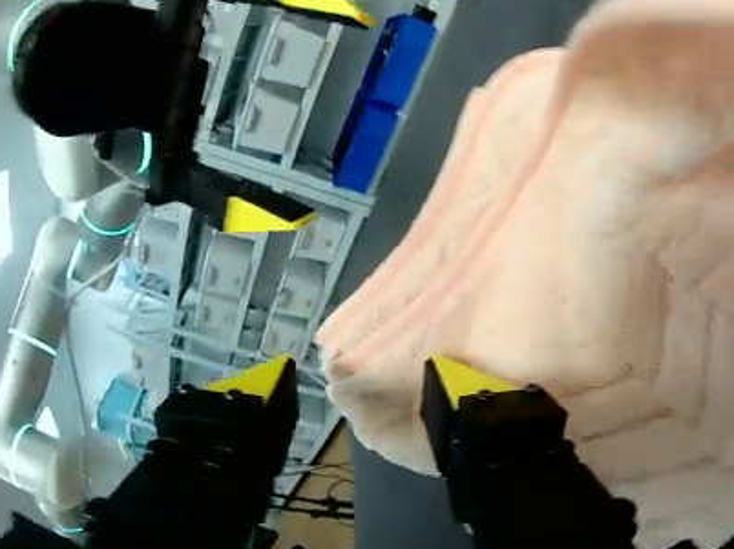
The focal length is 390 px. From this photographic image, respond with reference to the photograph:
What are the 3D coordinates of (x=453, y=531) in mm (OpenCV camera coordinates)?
(56, 170, 206)

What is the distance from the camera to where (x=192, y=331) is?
87.53 inches

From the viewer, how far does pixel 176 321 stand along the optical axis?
2215 mm

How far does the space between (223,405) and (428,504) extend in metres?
0.231

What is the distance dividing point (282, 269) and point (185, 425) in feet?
6.640

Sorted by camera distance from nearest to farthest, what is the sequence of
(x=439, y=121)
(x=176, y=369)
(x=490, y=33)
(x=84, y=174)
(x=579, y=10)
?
(x=579, y=10) < (x=84, y=174) < (x=490, y=33) < (x=439, y=121) < (x=176, y=369)

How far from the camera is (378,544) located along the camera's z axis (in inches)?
11.27

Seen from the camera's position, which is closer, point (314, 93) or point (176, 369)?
point (314, 93)

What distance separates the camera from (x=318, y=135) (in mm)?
1949

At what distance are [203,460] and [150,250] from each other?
89.68 inches

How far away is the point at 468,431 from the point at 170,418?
62 millimetres

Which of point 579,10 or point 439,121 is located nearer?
point 579,10

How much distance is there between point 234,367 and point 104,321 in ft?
3.410

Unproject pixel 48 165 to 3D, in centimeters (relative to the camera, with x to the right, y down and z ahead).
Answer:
(-29.6, -9.0, 25.4)

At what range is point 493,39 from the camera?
32.7 centimetres

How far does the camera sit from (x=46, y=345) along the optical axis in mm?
464

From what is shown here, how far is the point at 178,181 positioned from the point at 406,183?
1.164 feet

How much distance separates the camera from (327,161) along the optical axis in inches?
76.61

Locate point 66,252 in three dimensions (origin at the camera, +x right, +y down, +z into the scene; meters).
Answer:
(-0.521, -0.020, 0.519)

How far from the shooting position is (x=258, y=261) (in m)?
1.947

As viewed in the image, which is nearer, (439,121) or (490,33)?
(490,33)

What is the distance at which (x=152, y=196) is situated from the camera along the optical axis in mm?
188

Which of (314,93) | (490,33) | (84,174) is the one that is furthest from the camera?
(314,93)
